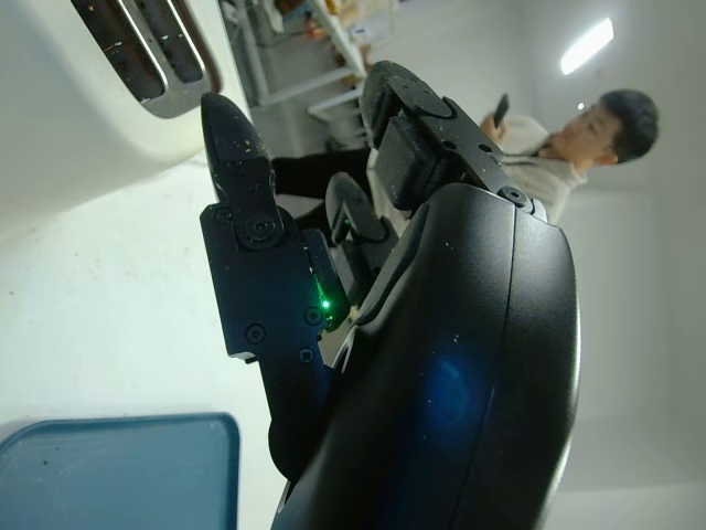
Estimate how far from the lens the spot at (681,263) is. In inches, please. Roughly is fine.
Approximately 91 in.
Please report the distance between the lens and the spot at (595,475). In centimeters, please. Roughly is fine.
Around 260 cm.
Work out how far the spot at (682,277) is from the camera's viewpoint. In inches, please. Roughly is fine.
Approximately 91 in.
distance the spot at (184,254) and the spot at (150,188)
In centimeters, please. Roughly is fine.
Best guess: 8 cm.
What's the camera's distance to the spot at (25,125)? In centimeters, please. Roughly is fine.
Maybe 12 cm.
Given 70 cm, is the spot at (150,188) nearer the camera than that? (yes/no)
yes
